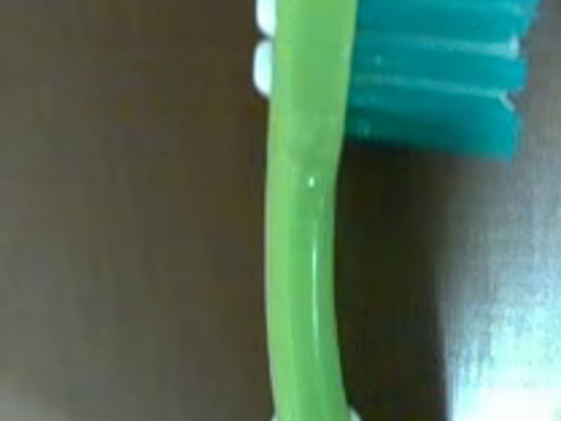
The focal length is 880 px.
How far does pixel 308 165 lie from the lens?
0.211 feet

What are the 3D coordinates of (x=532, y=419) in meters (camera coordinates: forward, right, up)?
(0.083, 0.025, -0.021)

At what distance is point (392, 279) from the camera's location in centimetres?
7.7

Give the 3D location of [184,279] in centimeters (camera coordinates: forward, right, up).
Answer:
(7.8, -0.8, -0.6)

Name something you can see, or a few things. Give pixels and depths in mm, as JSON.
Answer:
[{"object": "green toothbrush", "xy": [300, 214], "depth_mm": 67}]

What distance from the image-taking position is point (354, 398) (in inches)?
3.25

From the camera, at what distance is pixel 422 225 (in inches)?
2.91

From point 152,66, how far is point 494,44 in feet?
0.09

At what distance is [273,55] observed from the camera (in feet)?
0.20

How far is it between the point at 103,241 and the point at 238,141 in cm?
1.5

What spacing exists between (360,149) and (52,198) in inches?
1.02

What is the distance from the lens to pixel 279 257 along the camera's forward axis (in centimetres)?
6.9

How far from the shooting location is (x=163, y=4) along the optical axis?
0.218 ft

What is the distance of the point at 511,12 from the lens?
0.06 meters
